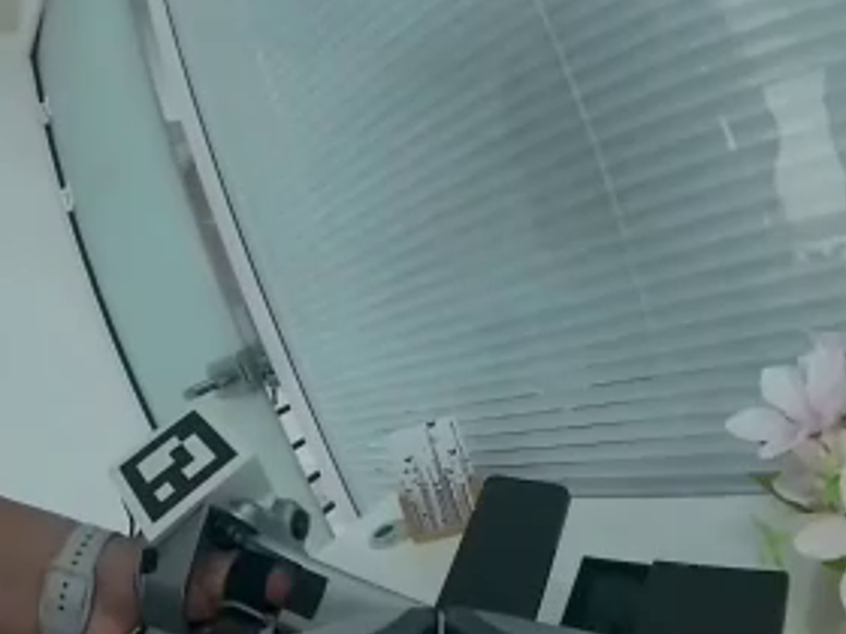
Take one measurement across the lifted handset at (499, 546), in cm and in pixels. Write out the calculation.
Physical size ≈ 4.4 cm
Opposite edges: (462, 536), (550, 560)
Apparent size = √((550 − 462)² + (560 − 536)²) = 91 px
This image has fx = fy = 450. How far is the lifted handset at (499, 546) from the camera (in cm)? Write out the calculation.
Depth = focal length × physical size ÷ apparent size = 450 × 4.4 ÷ 91 = 21.8 cm
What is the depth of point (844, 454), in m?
0.163
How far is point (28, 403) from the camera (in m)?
1.110
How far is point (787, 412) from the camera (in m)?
0.199
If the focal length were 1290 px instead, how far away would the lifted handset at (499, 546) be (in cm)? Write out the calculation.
Depth = focal length × physical size ÷ apparent size = 1290 × 4.4 ÷ 91 = 62.4 cm
